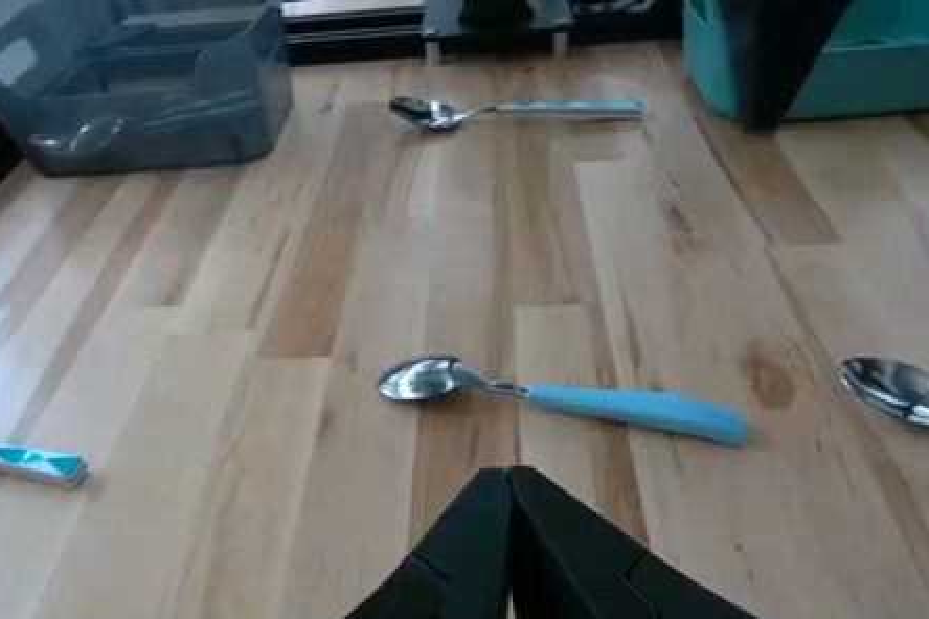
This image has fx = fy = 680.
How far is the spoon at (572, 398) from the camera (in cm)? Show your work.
Real size ≈ 15.5 cm
Opposite edges: (383, 373), (746, 421)
Size in pixels = √((746 − 383)² + (421 − 373)²) = 366 px
Distance from the camera = focal length × real size ÷ size in pixels = 680 × 15.5 ÷ 366 = 28.8 cm
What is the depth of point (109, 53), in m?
0.569
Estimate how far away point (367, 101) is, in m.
0.528
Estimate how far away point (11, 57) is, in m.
0.482
